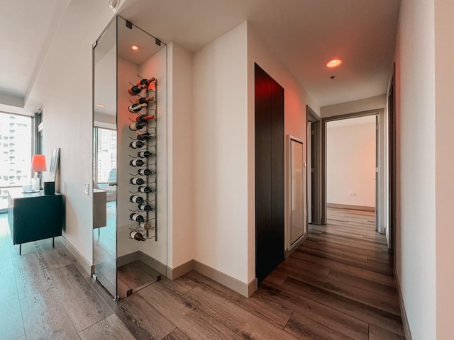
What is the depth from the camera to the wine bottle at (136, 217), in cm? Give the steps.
Opposite edges: (129, 215), (145, 219)
True size across the line of sight ≈ 18.2 cm
Apparent size = sqrt((145 - 129)^2 + (219 - 215)^2) = 16 px
Focal length ≈ 190 px
Depth = focal length * true size / apparent size = 190 * 18.2 / 16 = 216.1 cm
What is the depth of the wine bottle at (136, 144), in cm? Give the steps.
Opposite edges: (129, 145), (144, 143)
True size across the line of sight ≈ 17.6 cm
Apparent size = sqrt((144 - 129)^2 + (145 - 143)^2) = 15 px
Depth = focal length * true size / apparent size = 190 * 17.6 / 15 = 222.9 cm
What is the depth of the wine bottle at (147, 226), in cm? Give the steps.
Opposite edges: (138, 226), (153, 225)
True size across the line of sight ≈ 17.2 cm
Apparent size = sqrt((153 - 138)^2 + (226 - 225)^2) = 15 px
Depth = focal length * true size / apparent size = 190 * 17.2 / 15 = 217.9 cm
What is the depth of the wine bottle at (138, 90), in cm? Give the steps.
Opposite edges: (127, 91), (146, 87)
True size across the line of sight ≈ 21.8 cm
Apparent size = sqrt((146 - 127)^2 + (91 - 87)^2) = 19 px
Depth = focal length * true size / apparent size = 190 * 21.8 / 19 = 218.0 cm
